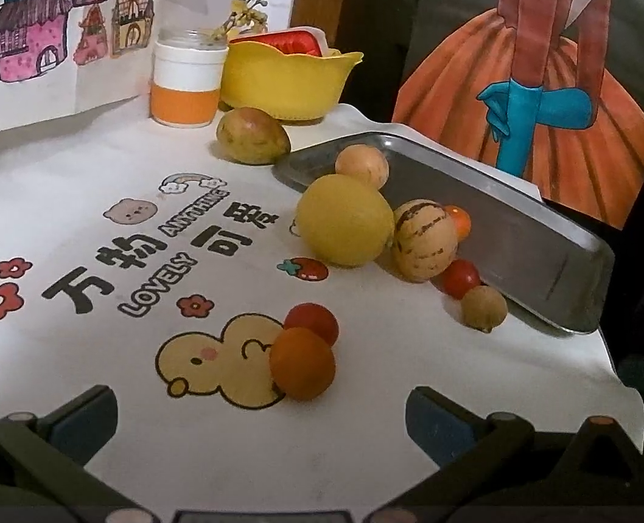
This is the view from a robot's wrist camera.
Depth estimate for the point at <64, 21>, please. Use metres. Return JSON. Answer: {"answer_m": 0.297}
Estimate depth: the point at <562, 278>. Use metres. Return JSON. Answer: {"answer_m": 0.351}
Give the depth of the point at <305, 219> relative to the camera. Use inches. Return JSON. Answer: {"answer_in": 10.9}
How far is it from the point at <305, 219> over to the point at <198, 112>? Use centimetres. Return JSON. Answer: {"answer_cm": 27.7}
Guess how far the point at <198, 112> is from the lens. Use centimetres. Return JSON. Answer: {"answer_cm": 47.7}
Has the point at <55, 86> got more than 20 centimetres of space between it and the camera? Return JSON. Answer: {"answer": true}
